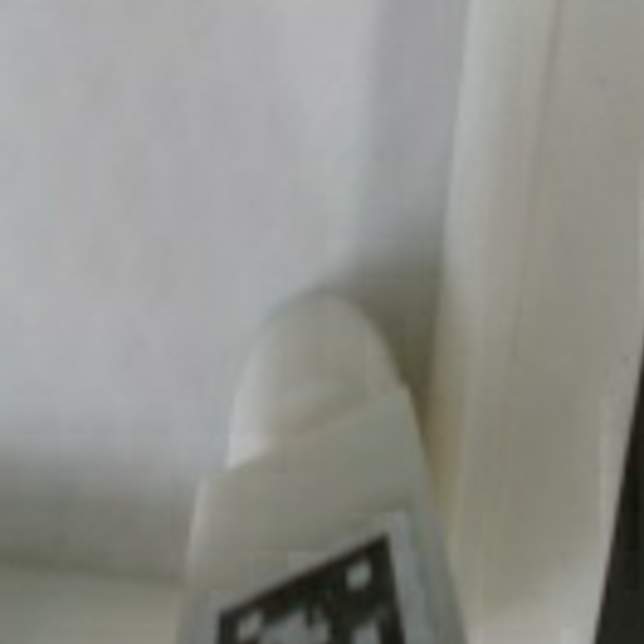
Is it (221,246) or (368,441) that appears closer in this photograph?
(368,441)

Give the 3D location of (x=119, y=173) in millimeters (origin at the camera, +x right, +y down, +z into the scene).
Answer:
(-34, -14, 134)

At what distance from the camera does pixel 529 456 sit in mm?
118

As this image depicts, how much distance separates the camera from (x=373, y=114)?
0.439ft

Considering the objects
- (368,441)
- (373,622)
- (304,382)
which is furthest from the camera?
(304,382)

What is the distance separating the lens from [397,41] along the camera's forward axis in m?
0.13

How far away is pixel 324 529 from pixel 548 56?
49mm

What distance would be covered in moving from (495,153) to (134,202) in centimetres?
6.2

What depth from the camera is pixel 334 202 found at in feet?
0.45

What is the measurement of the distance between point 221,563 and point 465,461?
41mm

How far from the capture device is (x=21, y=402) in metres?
0.14

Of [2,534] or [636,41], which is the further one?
[2,534]

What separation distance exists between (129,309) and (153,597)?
1.22 inches

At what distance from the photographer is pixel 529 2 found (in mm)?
106

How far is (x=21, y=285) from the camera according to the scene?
0.14m

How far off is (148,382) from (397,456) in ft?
0.19

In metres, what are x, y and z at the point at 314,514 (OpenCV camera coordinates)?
(-0.001, 0.014, 0.097)

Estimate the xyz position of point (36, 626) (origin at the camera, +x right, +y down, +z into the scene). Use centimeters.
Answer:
(-5.0, 3.0, 13.8)

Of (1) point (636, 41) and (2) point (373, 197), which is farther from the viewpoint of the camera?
(2) point (373, 197)

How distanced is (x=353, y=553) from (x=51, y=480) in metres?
0.07

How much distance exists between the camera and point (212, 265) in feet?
0.45

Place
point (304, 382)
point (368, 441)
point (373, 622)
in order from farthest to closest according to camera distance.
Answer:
point (304, 382) → point (368, 441) → point (373, 622)

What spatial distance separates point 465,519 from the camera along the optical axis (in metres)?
0.12
